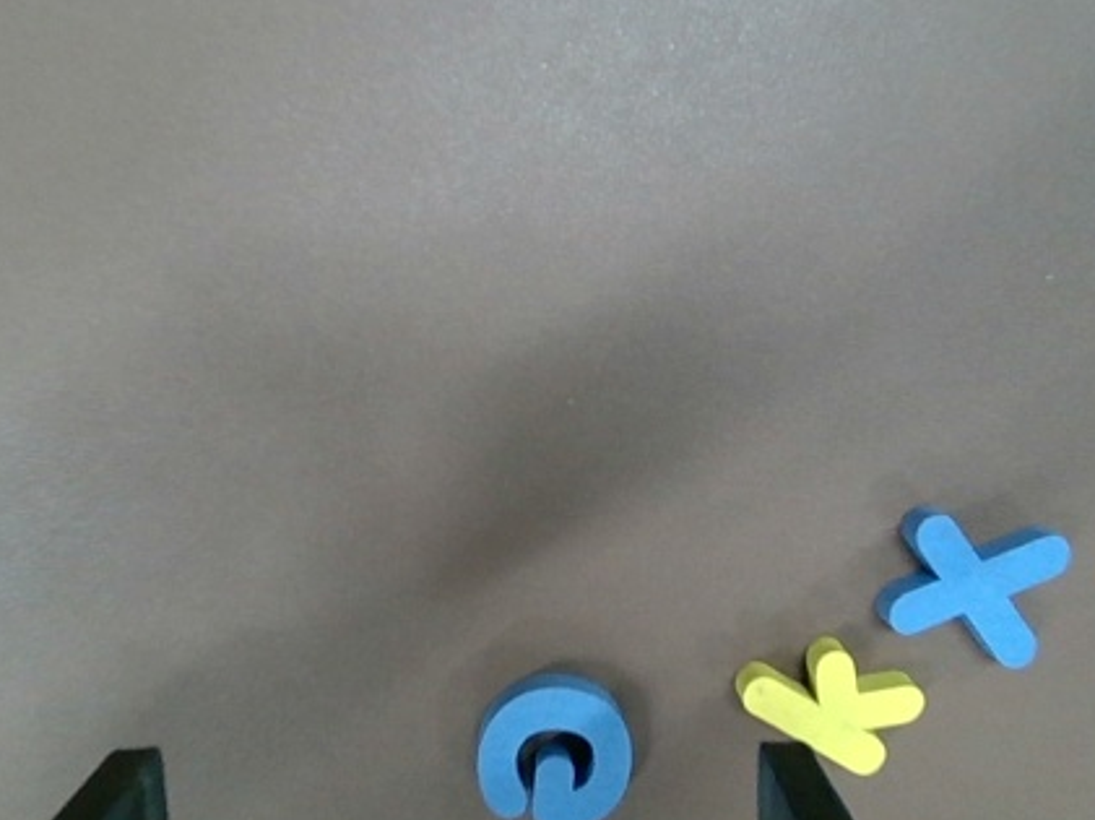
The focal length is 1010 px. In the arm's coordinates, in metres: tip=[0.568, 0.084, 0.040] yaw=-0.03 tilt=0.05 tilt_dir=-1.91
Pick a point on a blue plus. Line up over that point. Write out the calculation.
Blue plus: at (974, 584)
Where the gripper would land: (479, 647)
Gap right in the image ≈ 0.099 m
Gap up in the image ≈ 0.015 m
Image right, in the arm's axes = (cos(yaw), sin(yaw)) = (cos(-0.03), sin(-0.03)) = (1.000, -0.030)
Image up, in the arm's axes = (-sin(yaw), cos(yaw)) = (0.030, 1.000)
Move = gap right · image right + gap up · image up = 0.099 · (1.000, -0.030) + 0.015 · (0.030, 1.000) = (0.099, 0.012) m
Target = tip + move = (0.568, 0.084) + (0.099, 0.012) = (0.667, 0.096) m
Distance to move = √(0.099² + 0.012²) = 0.100 m
Lined up already (within 0.02 m)? 0.100 ≥ 0.02, so no
